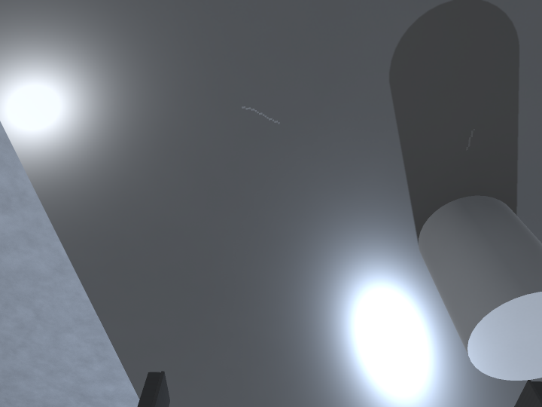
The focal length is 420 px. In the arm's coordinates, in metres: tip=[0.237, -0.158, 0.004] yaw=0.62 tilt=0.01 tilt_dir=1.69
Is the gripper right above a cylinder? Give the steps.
Cylinder: pixel (488, 283)
Spot straight below the gripper: (319, 231)
Error right in the picture ≈ 0.056 m
Error up in the picture ≈ 0.014 m, ignoring height (the point only appears below the landing spot because of the viewpoint)
Picture right, in the arm's axes = (cos(yaw), sin(yaw)) = (cos(0.62), sin(0.62)) = (0.814, 0.581)
Picture up, in the arm's axes = (-sin(yaw), cos(yaw)) = (-0.581, 0.814)
Move = error right · picture right + error up · picture up = 0.056 · (0.814, 0.581) + 0.014 · (-0.581, 0.814) = (0.037, 0.044) m
Target = tip + move = (0.237, -0.158) + (0.037, 0.044) = (0.274, -0.114) m
Distance to move = √(0.037² + 0.044²) = 0.057 m
Lined up (within 0.02 m)? 0.057 ≥ 0.02, so no
